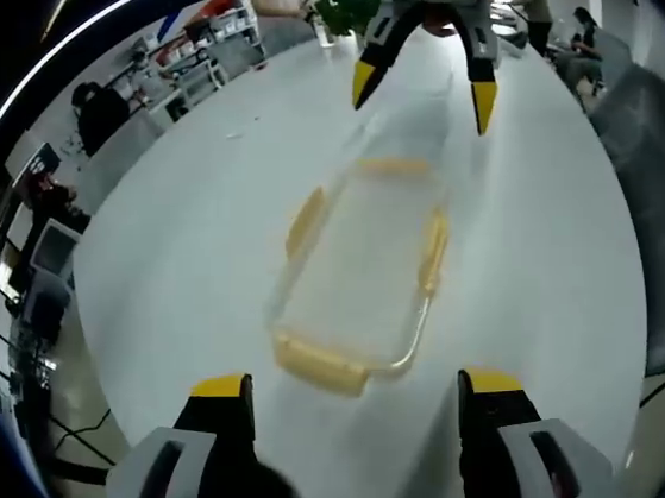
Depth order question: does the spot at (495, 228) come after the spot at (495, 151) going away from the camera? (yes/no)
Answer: no
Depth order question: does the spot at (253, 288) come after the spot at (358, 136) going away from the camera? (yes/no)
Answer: no
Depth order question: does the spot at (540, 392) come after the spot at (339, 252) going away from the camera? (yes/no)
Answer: no
